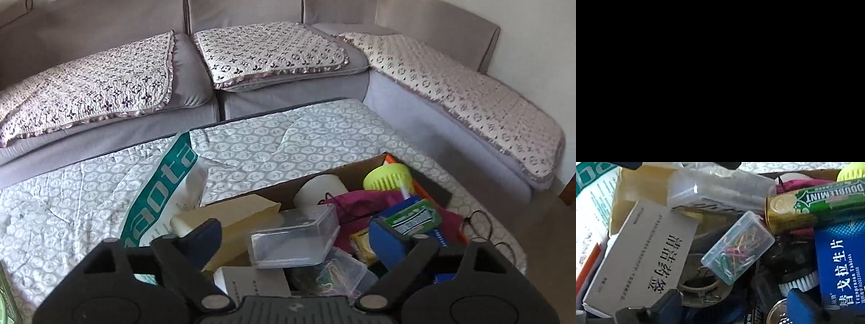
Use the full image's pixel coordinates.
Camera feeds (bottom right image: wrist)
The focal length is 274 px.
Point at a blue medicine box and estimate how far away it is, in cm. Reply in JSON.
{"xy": [858, 261], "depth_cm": 12.5}
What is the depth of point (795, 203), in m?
0.14
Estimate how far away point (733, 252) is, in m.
0.14
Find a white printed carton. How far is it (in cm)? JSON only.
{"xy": [650, 254], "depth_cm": 15.0}
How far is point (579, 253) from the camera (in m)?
0.33
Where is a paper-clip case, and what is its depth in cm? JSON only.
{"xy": [738, 247], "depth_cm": 14.2}
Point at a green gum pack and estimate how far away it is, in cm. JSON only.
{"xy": [825, 199], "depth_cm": 13.6}
